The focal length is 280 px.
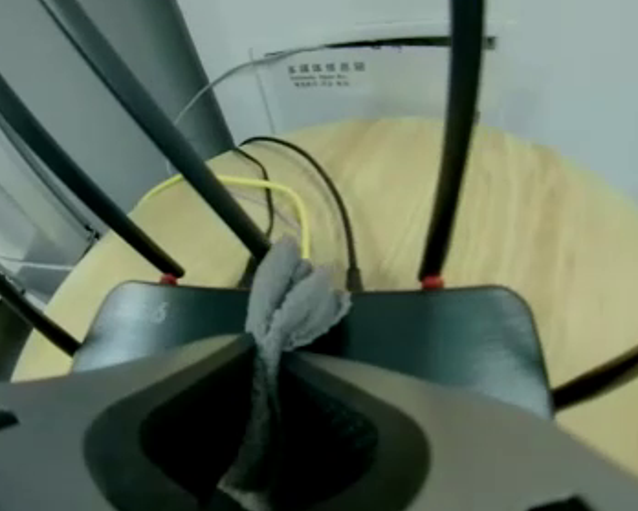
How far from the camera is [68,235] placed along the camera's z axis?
0.871 ft

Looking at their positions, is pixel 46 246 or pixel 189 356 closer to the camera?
pixel 189 356

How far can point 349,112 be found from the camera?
13.44 inches

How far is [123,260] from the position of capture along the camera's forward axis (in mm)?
239

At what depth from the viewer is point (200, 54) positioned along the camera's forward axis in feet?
1.054

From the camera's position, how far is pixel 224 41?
299 millimetres

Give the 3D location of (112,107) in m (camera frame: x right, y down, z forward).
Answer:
(-0.320, -0.224, 0.314)

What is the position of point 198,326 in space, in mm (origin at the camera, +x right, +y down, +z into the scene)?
(-64, 41, 143)

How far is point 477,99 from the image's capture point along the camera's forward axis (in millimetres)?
72

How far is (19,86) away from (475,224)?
489 mm

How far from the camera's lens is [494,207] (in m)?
0.218

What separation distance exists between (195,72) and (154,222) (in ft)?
1.675

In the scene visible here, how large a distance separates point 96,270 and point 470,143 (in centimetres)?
32.5

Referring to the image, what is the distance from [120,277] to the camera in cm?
22.7

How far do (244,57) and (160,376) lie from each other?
1.333ft

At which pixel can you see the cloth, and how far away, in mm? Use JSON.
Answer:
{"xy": [286, 299], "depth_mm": 114}

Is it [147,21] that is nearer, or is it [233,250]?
[233,250]

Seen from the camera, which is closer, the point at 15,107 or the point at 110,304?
the point at 15,107
